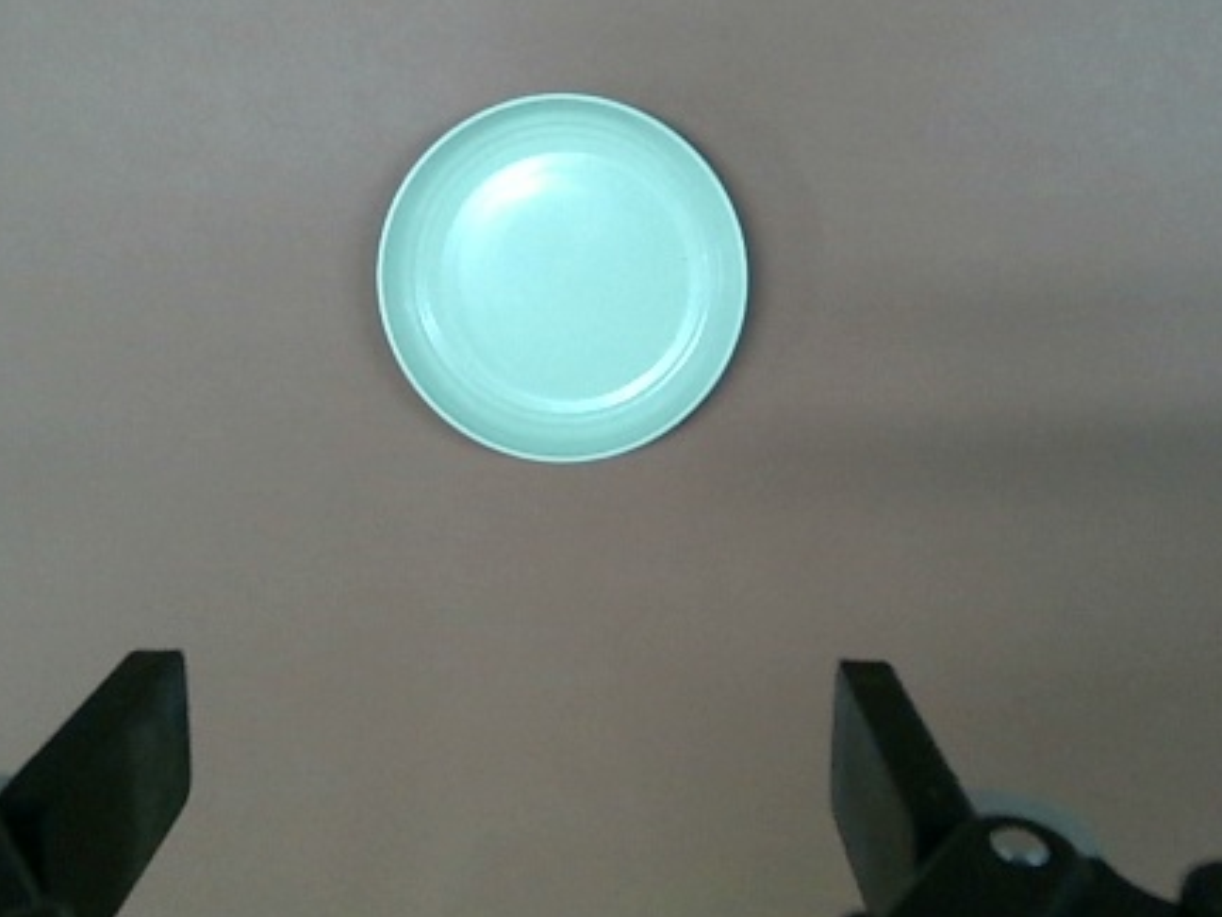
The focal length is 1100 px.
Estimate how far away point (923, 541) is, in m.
0.623
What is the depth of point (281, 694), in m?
0.654
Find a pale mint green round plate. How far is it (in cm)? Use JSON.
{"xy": [558, 275], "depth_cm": 61.0}
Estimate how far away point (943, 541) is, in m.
0.623
